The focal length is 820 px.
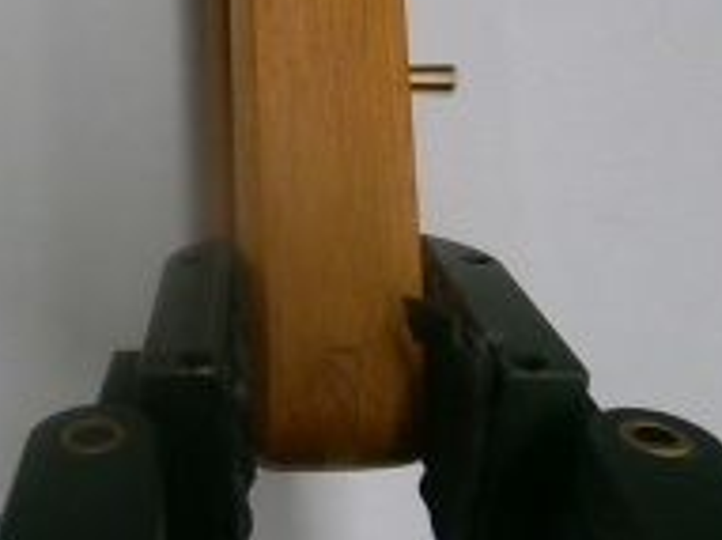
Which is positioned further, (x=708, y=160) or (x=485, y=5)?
(x=708, y=160)

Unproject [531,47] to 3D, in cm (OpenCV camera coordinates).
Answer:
(5.8, -7.8, 29.8)

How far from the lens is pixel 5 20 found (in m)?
0.19

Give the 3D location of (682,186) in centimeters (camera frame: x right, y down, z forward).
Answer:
(12.2, -3.2, 33.7)

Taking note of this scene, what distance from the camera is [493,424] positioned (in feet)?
0.25

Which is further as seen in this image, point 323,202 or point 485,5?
point 485,5

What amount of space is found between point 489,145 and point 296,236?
19.5cm

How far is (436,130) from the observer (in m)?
0.27

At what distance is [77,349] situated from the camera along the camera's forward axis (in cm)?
18.8

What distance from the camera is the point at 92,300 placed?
19.2cm

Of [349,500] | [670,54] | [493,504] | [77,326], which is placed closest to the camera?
[493,504]

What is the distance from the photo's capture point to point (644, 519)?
0.209ft

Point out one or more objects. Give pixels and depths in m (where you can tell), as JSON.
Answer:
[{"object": "peg", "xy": [429, 77]}, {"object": "block", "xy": [315, 103], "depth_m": 0.098}]

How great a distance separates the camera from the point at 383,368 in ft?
0.31

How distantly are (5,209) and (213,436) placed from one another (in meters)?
0.13

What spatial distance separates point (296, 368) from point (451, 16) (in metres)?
0.21

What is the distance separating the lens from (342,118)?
3.88 inches

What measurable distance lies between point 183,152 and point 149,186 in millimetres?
14
